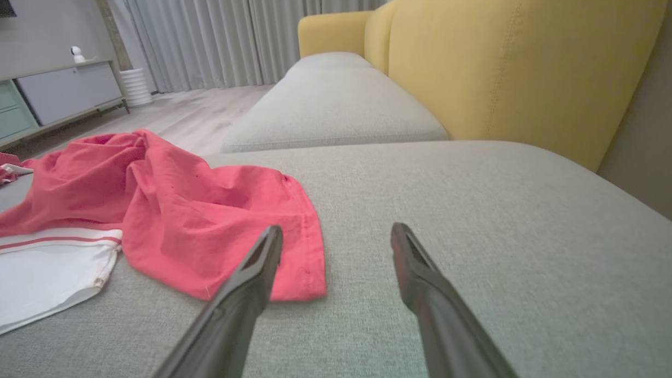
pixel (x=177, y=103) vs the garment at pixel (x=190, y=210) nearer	The garment at pixel (x=190, y=210)
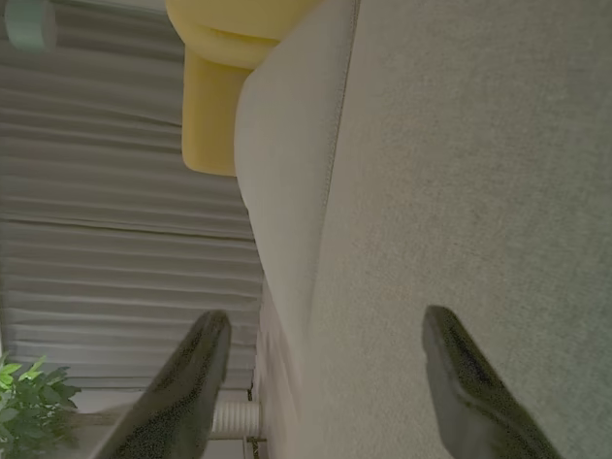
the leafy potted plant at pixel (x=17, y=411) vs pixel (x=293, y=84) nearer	Pixel (x=293, y=84)
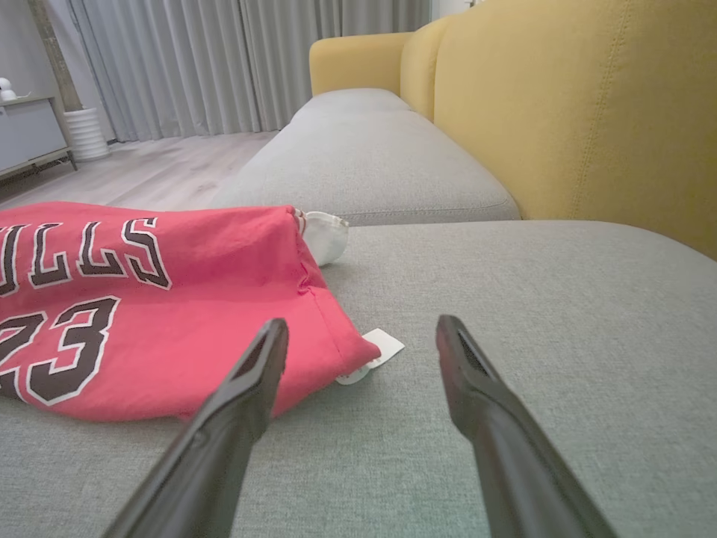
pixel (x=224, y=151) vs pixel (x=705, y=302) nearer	Pixel (x=705, y=302)
